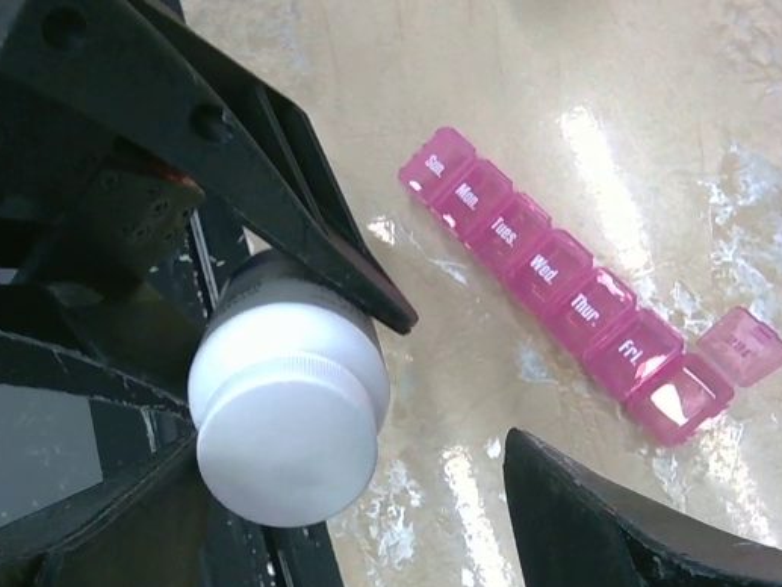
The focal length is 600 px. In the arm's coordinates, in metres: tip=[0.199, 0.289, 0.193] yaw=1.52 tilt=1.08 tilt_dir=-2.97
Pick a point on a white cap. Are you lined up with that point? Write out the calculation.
White cap: pixel (289, 431)
Where the gripper would land if it went straight down: (358, 443)
Gap right in the picture ≈ -0.004 m
Gap up in the picture ≈ 0.001 m
Picture right, in the arm's axes = (cos(yaw), sin(yaw)) = (cos(1.52), sin(1.52)) = (0.051, 0.999)
Picture up, in the arm's axes = (-sin(yaw), cos(yaw)) = (-0.999, 0.051)
Move = gap right * picture right + gap up * picture up = -0.004 * (0.051, 0.999) + 0.001 * (-0.999, 0.051) = (-0.001, -0.004) m
New position = tip + move = (0.199, 0.289) + (-0.001, -0.004) = (0.198, 0.285) m
Length of the move = sqrt((-0.001)^2 + (-0.004)^2) = 0.004 m
Lined up (within 0.02 m)? 0.004 < 0.02, so yes
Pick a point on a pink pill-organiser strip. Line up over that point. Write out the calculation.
Pink pill-organiser strip: pixel (572, 288)
Where the gripper would land if it went straight down: (358, 443)
Gap right in the picture ≈ 0.047 m
Gap up in the picture ≈ 0.079 m
Picture right, in the arm's axes = (cos(yaw), sin(yaw)) = (cos(1.52), sin(1.52)) = (0.051, 0.999)
Picture up, in the arm's axes = (-sin(yaw), cos(yaw)) = (-0.999, 0.051)
Move = gap right * picture right + gap up * picture up = 0.047 * (0.051, 0.999) + 0.079 * (-0.999, 0.051) = (-0.077, 0.051) m
New position = tip + move = (0.199, 0.289) + (-0.077, 0.051) = (0.122, 0.340) m
Length of the move = sqrt((-0.077)^2 + 0.051^2) = 0.092 m
Already lined up (within 0.02 m)? 0.092 >= 0.02, so no
